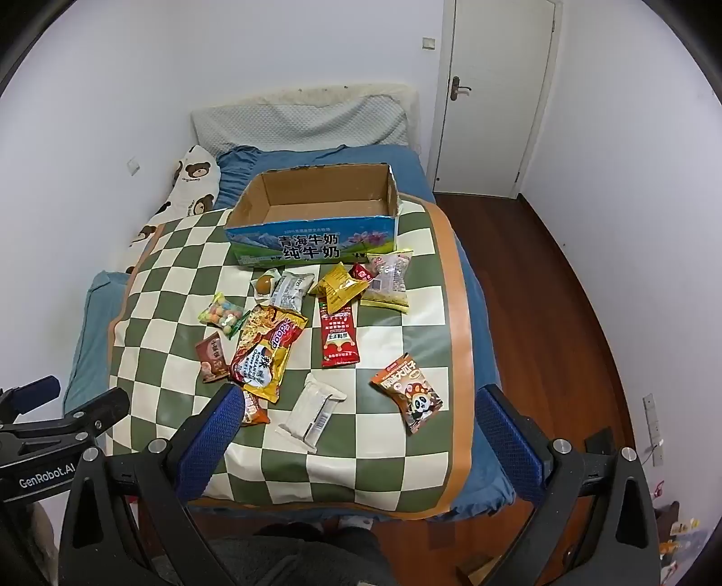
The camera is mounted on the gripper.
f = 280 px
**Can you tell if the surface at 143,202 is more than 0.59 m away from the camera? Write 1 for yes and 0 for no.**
1

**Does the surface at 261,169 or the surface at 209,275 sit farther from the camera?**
The surface at 261,169

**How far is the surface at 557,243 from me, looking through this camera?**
~1.68 m

